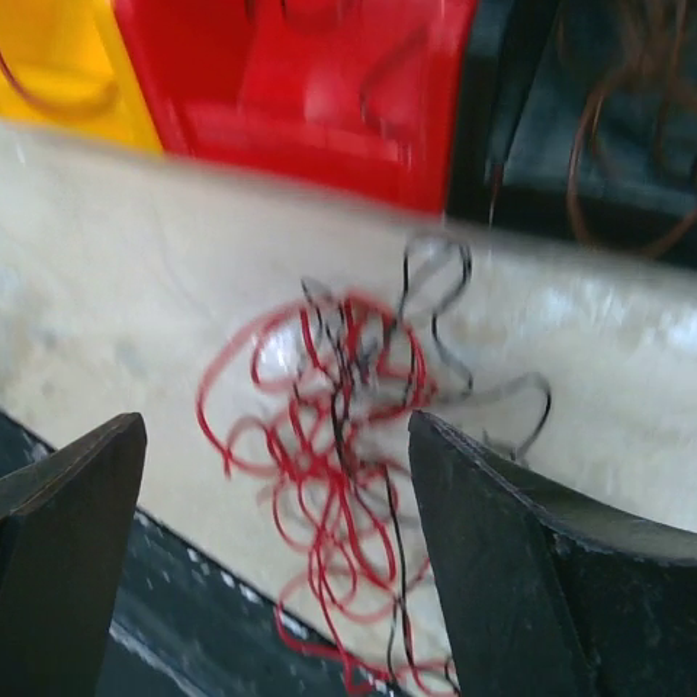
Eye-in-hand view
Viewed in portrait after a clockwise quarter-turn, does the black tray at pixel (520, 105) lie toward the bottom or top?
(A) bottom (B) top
A
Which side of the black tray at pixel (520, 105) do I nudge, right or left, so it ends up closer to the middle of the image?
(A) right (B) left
A
